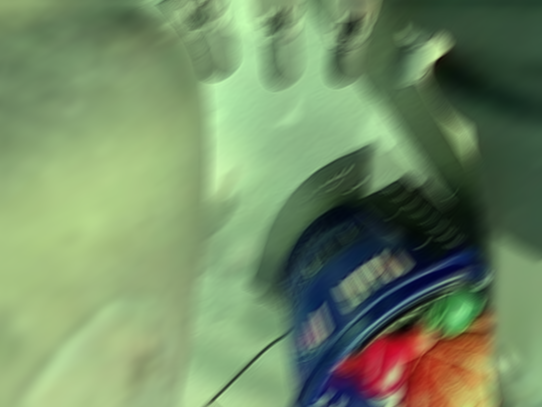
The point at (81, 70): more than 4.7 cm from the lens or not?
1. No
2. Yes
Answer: 2. Yes
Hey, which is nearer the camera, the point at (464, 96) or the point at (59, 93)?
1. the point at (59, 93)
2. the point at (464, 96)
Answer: 2. the point at (464, 96)
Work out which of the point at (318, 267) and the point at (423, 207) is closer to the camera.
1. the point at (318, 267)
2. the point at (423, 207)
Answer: 1. the point at (318, 267)
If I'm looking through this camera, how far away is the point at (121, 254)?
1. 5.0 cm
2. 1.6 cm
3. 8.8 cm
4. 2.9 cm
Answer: 3. 8.8 cm
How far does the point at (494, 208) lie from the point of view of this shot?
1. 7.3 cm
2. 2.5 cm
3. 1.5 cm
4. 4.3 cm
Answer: 1. 7.3 cm
